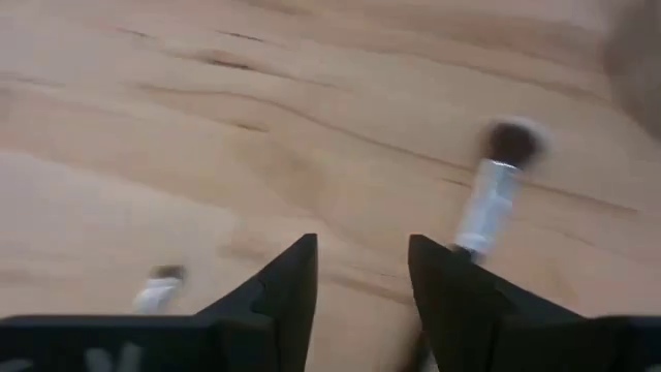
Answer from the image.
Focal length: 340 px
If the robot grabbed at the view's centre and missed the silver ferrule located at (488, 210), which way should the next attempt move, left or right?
right
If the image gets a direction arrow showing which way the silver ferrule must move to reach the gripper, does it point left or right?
left
